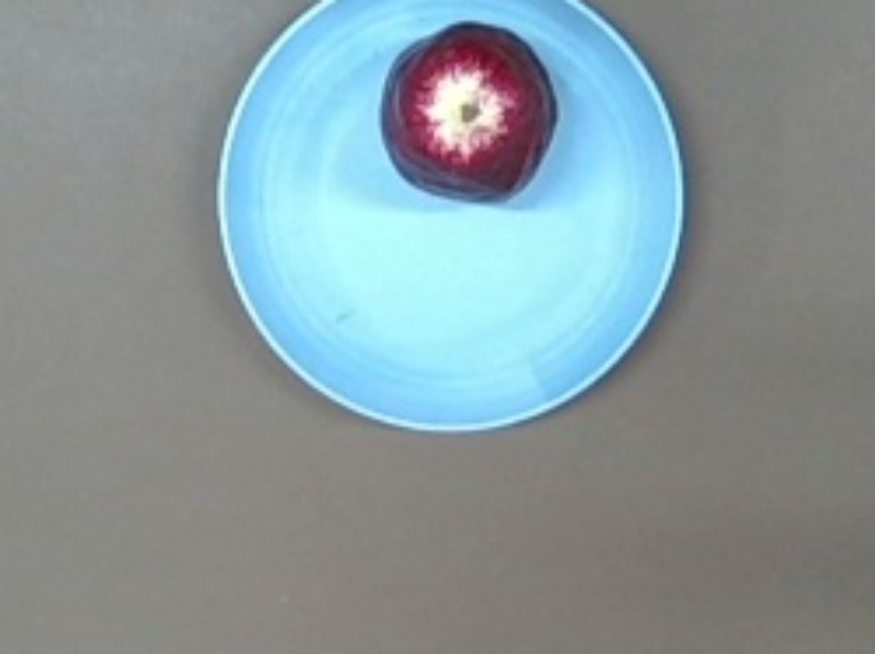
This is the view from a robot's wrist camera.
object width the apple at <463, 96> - 3 inches
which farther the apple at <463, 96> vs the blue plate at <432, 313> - the blue plate
